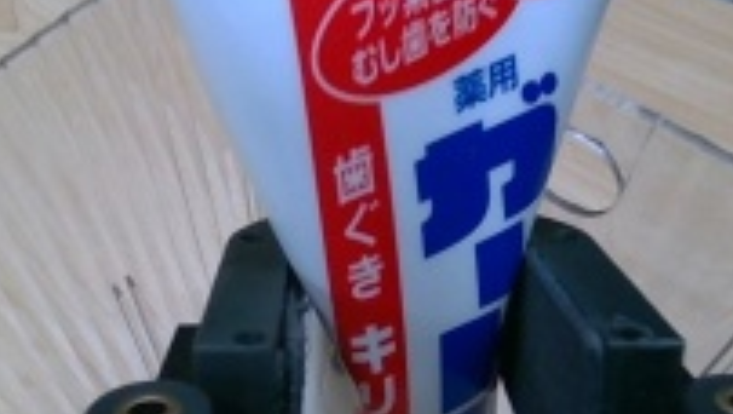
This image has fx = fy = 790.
Checking: how far is the tube located at (426, 150) from my camera right now? Roughly is fine.
=> The camera is 7 centimeters from the tube located at (426, 150).
Is the spot at pixel (444, 74) less than 4.8 centimeters out from the lens? Write 1 for yes and 0 for no.
=> 0
Under 5.4 centimeters from the camera, the spot at pixel (600, 401)? Write 1 for yes and 0 for no.
=> 0
